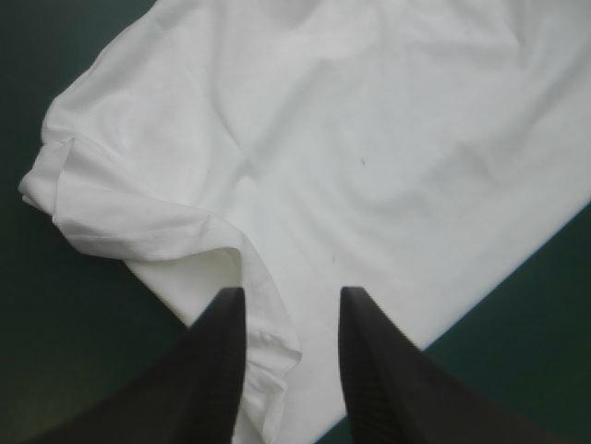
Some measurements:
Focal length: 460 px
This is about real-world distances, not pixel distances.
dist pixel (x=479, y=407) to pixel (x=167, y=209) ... 243mm
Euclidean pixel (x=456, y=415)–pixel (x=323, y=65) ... 317mm
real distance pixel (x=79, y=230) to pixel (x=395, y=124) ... 233mm
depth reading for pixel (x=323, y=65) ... 352mm
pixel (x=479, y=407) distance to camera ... 67mm
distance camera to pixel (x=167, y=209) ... 285mm
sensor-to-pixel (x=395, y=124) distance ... 351mm
